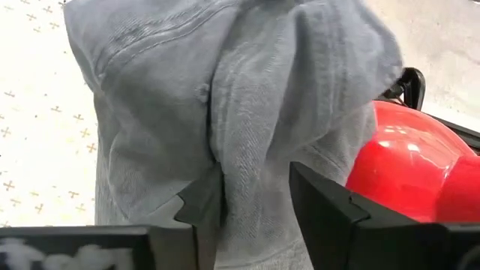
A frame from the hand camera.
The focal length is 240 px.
lateral and vertical end effector move to the cloth located at (x=247, y=150) - 7 millimeters to the left and 18 millimeters up
